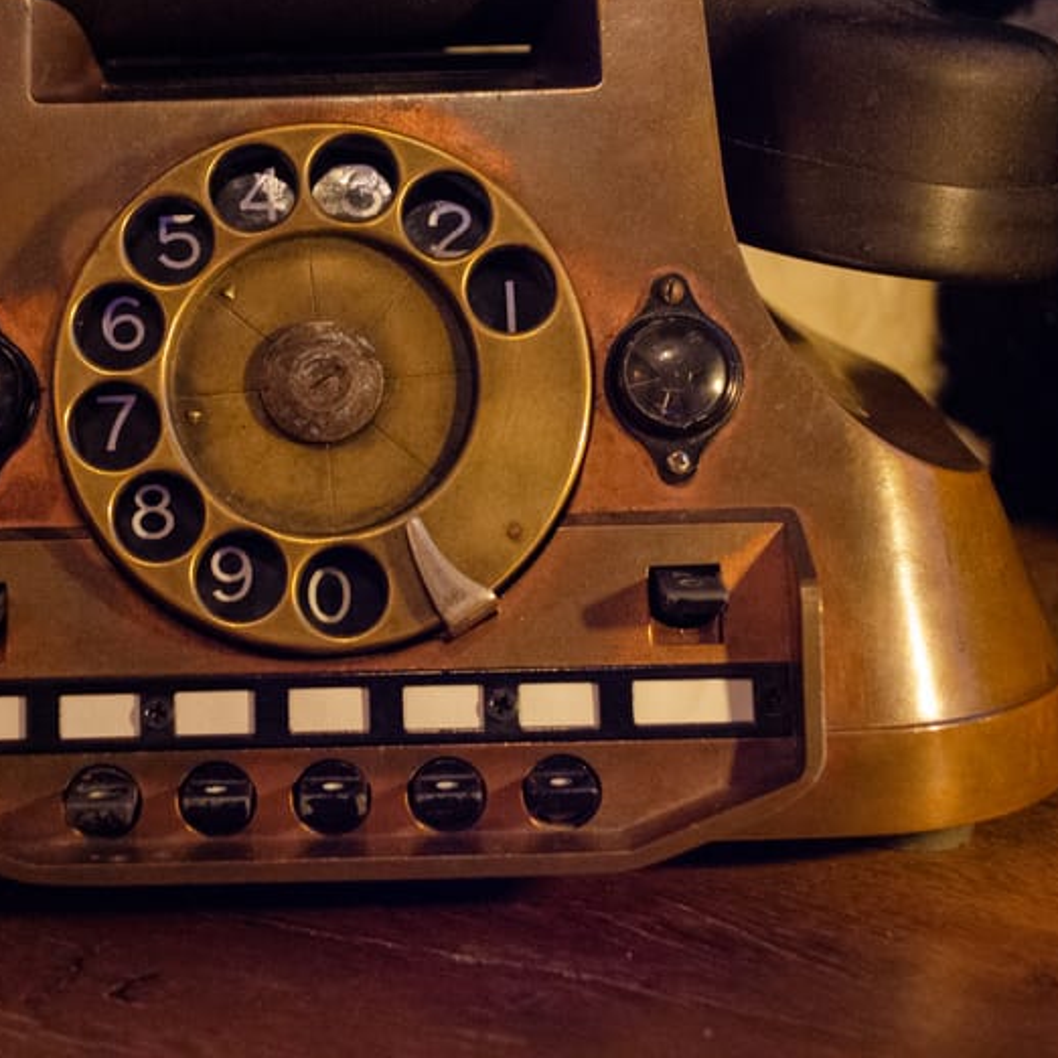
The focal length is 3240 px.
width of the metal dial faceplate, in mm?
78 millimeters
